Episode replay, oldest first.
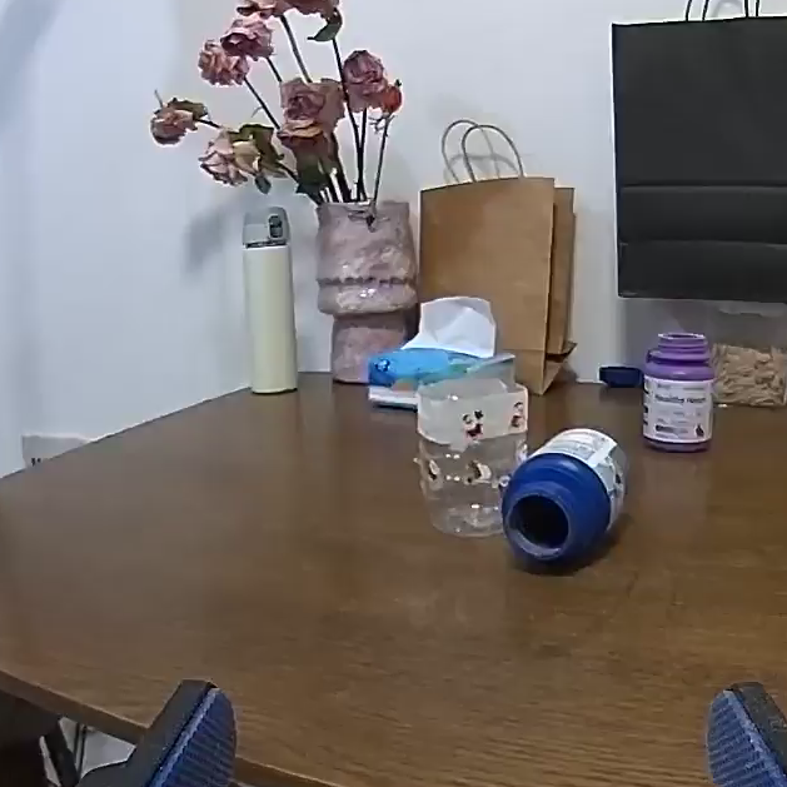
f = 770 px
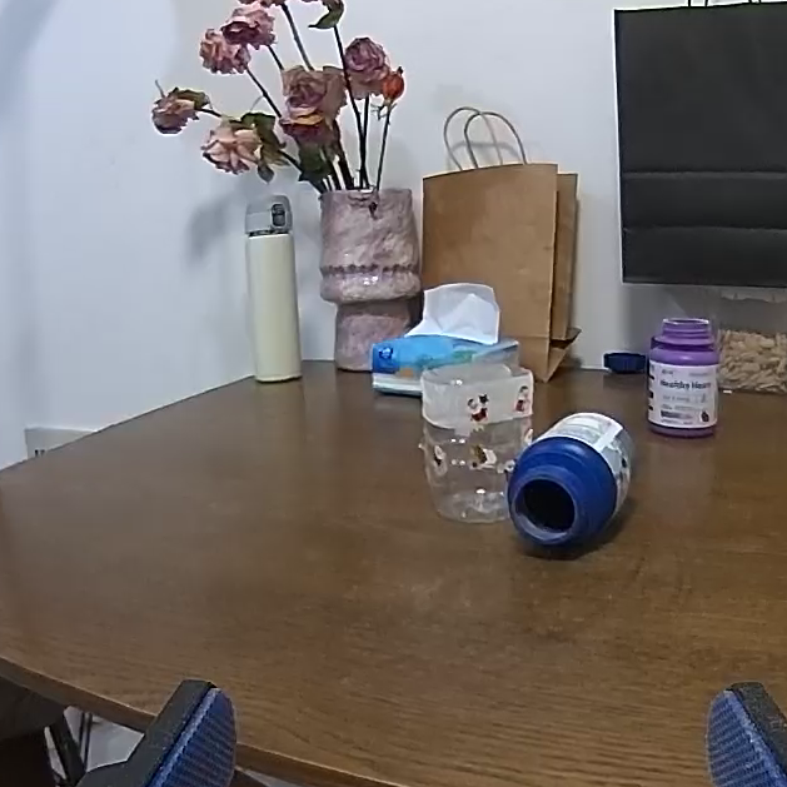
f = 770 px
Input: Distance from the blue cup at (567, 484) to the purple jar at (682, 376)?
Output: Around 28.2 cm.
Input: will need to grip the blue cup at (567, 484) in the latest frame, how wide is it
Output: That'd be about 6.1 cm.
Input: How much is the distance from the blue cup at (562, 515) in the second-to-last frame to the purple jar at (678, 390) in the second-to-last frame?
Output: Roughly 26.2 cm in a straight line.
